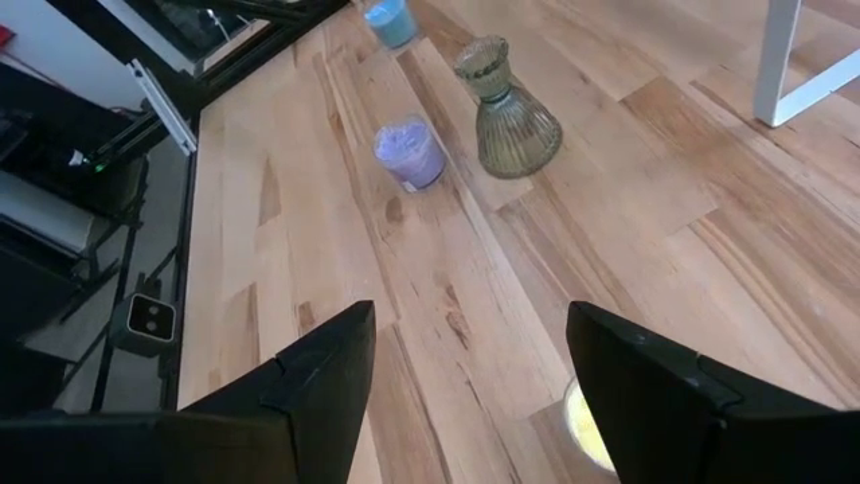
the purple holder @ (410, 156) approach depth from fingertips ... 26 centimeters
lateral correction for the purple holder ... left
